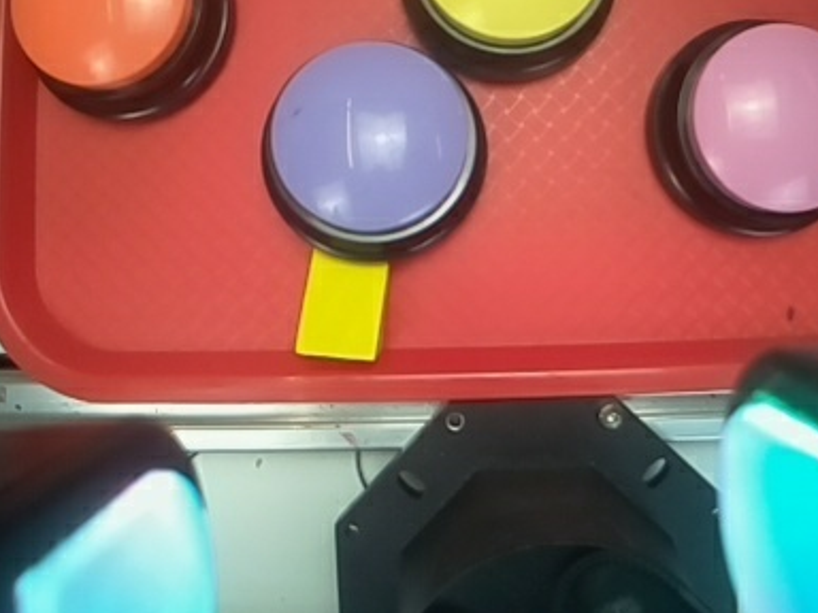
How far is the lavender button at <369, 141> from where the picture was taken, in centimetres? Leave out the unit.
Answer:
25.2
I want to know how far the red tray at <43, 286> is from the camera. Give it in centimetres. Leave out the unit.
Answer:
28.0
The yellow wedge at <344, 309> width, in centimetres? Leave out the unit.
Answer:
3.1
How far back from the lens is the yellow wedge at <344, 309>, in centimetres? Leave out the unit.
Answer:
26.8
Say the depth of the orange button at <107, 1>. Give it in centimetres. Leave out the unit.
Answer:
25.3
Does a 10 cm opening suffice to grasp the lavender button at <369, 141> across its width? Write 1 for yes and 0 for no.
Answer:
1
